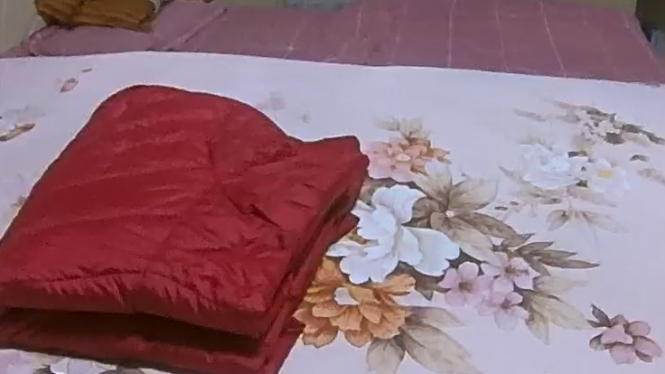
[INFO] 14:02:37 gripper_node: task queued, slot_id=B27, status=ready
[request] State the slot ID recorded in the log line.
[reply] B27
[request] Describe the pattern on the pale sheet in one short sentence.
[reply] It has large flowers in white, pink and orange with brownish leaves.
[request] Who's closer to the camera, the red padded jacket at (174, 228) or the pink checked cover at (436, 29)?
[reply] red padded jacket
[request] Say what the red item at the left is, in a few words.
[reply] A folded, padded fabric item
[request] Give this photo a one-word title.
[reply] Bedding
